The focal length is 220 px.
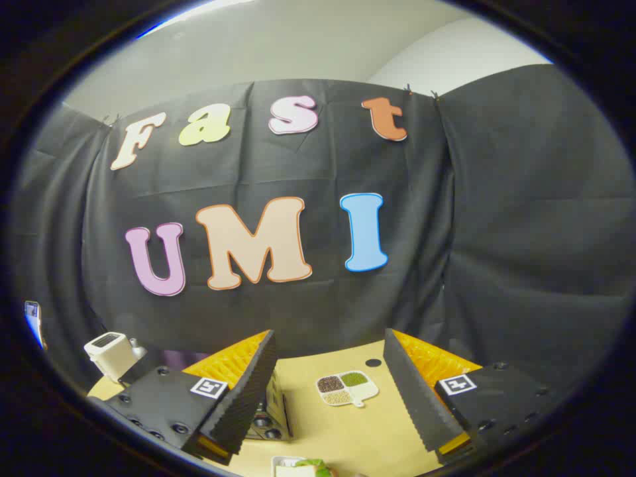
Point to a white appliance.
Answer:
(111, 354)

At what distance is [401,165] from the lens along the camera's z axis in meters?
0.83

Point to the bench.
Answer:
(368, 430)

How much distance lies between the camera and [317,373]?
580 millimetres

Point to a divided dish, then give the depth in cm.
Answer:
(347, 388), 47.5 cm

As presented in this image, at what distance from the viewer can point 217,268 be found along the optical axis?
0.69 metres

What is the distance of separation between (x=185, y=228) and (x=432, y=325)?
1148 mm

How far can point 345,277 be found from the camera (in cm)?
77.5

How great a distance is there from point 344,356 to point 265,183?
0.78 m

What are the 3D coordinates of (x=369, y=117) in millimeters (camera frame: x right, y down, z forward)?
(215, -621, 806)

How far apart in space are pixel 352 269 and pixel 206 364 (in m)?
0.72

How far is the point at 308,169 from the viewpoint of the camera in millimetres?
758

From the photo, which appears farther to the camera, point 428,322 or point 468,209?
point 428,322

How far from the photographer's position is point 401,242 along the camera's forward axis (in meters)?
0.81

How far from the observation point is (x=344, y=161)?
2.565 feet

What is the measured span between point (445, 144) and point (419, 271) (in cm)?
69.8

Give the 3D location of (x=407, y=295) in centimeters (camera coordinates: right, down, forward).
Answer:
(36.5, 26.7, 81.3)

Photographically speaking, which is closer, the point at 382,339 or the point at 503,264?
the point at 503,264

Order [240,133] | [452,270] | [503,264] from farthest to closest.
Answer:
[452,270], [240,133], [503,264]

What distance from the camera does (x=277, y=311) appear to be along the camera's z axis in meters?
0.73
